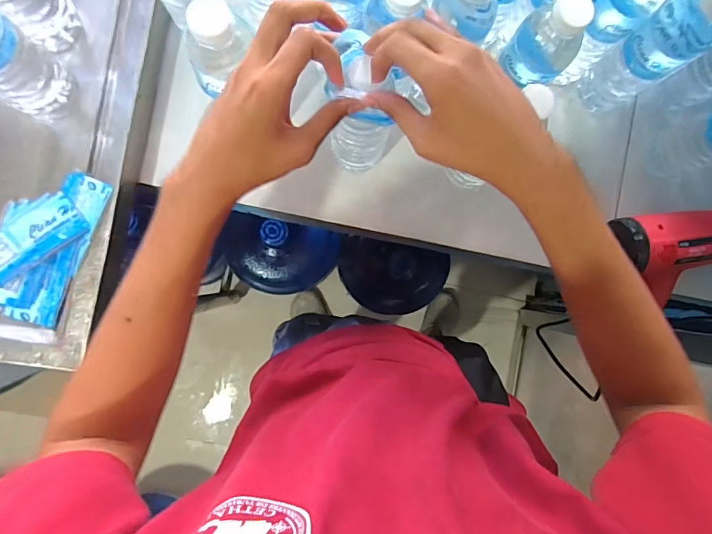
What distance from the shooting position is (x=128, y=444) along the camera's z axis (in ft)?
1.19

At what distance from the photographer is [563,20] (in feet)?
1.18

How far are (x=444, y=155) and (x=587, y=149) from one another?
0.36 m

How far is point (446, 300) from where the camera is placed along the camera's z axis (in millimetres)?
1344

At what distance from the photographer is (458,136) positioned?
11.61 inches

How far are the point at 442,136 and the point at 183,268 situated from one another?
8.20 inches

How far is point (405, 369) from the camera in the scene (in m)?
0.40

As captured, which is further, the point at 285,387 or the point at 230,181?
the point at 285,387

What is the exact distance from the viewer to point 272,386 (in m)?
0.43

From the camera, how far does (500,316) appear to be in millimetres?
1379

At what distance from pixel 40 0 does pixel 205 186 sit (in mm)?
283

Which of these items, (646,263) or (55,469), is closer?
(55,469)

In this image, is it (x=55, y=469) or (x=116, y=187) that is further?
(x=116, y=187)

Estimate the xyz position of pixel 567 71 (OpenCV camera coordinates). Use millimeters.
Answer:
(276, -252, 565)

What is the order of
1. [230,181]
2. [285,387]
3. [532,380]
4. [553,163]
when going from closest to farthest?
[553,163], [230,181], [285,387], [532,380]

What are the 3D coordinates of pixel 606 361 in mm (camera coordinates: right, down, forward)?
(193, 73, 328)

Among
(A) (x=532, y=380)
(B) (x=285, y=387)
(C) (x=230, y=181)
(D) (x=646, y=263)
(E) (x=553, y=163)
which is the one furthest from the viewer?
(A) (x=532, y=380)

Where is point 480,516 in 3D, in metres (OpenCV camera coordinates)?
(0.070, 0.139, 0.245)

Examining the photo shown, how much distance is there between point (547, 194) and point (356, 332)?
0.32 meters

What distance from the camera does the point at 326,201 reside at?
0.55 meters

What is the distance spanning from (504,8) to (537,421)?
3.914 ft

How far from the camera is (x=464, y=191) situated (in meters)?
0.55

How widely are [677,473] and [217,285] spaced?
107.6cm
